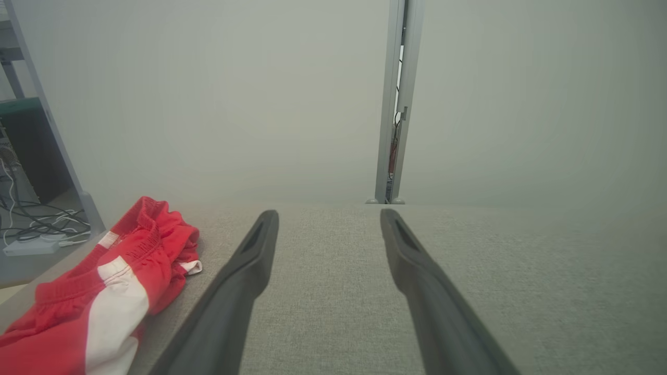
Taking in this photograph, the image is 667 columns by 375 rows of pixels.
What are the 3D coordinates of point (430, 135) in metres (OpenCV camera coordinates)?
(0.251, -0.165, 0.661)

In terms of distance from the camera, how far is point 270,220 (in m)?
0.095

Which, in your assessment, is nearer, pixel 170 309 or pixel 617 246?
pixel 170 309

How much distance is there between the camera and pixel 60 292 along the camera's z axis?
192 millimetres

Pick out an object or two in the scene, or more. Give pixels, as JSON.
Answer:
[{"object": "floor", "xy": [28, 265]}]

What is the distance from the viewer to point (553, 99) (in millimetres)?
596

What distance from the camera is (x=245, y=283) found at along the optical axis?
0.237 feet

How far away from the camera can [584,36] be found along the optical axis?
53.2cm

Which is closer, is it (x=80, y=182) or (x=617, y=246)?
(x=617, y=246)

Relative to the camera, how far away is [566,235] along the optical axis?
1.171 feet

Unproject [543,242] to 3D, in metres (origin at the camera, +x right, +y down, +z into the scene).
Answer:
(0.282, 0.059, 0.336)

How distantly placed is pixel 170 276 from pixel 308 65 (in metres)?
0.542

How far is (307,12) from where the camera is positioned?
1.807 feet

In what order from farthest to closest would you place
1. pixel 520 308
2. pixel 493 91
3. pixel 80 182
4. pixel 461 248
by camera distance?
pixel 80 182, pixel 493 91, pixel 461 248, pixel 520 308

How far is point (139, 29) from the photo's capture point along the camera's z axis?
58.3 cm

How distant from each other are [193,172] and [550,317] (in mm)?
819

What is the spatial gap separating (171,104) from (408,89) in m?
0.609

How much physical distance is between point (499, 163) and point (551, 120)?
0.153m
